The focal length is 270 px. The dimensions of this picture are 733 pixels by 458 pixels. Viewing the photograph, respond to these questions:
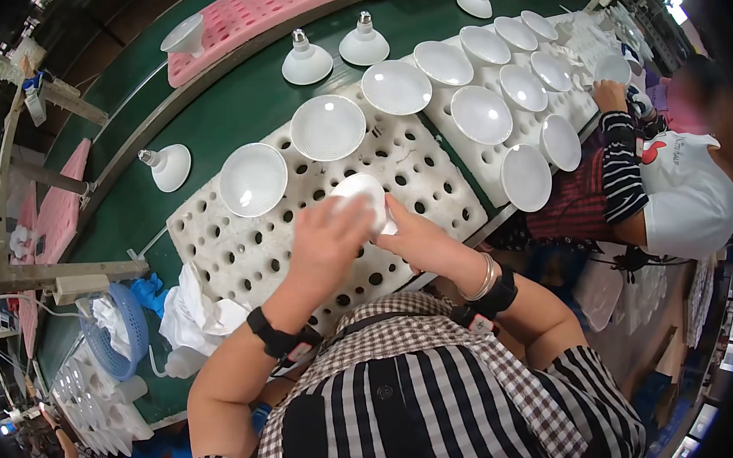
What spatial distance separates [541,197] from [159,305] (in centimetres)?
83.3

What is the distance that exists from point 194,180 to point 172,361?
397mm

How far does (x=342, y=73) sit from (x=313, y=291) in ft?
1.577

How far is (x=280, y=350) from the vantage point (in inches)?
11.87

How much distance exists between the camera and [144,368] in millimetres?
436

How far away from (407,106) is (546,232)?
605 millimetres

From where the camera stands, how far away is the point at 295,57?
1.499ft

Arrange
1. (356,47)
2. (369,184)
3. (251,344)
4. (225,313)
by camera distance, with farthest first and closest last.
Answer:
(356,47) > (225,313) > (369,184) > (251,344)

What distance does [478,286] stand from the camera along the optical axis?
11.21 inches

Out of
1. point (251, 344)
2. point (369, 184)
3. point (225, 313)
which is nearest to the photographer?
point (251, 344)

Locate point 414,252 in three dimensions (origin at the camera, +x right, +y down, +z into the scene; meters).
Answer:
(0.057, 0.028, 0.309)

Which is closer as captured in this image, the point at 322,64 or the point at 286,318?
the point at 286,318

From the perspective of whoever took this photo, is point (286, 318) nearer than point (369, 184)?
Yes

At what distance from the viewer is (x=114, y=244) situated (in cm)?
46.2

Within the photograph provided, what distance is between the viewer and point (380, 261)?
1.523 feet

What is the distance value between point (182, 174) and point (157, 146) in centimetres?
14.8

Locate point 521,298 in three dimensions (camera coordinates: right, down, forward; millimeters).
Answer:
(193, 85, 280)

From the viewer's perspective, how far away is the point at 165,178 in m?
0.442

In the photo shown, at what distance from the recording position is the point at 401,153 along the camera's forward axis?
18.60 inches

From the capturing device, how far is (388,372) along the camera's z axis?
0.641ft

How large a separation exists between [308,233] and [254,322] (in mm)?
130

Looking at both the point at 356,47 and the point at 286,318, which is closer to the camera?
the point at 286,318

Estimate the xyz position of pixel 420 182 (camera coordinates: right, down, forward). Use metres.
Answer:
(0.098, -0.085, 0.471)
